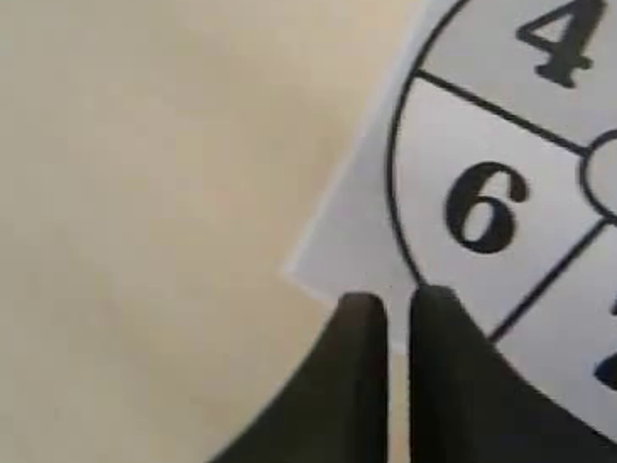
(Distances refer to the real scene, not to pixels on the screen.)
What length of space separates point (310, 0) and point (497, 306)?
0.310ft

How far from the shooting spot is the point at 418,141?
21.2 cm

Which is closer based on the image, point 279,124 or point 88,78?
point 279,124

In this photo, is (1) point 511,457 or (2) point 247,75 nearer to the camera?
(1) point 511,457

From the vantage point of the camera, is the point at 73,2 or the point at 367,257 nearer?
the point at 367,257

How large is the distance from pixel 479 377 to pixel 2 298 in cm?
20.2

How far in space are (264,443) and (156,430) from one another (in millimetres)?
171

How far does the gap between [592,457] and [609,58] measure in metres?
0.14

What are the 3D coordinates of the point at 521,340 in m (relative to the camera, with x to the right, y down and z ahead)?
(0.052, 0.027, 0.205)

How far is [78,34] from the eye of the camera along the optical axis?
0.813 feet

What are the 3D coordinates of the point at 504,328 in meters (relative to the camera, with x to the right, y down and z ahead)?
(0.049, 0.024, 0.207)

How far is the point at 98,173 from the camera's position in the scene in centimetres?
24.6

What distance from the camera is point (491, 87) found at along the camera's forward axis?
0.20m

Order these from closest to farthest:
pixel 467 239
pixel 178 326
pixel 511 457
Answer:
pixel 511 457 < pixel 467 239 < pixel 178 326

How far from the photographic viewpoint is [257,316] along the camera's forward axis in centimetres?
23.0

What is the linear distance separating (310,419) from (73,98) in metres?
0.19

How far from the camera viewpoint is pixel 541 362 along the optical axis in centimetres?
20.4

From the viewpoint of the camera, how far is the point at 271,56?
22.6 cm

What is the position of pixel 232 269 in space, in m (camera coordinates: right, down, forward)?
(-0.021, 0.010, 0.232)

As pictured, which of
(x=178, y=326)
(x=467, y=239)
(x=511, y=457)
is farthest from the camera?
(x=178, y=326)

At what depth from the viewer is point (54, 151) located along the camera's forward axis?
0.826 feet

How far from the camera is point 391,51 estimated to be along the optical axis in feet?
0.70

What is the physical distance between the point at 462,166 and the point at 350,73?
1.53 inches
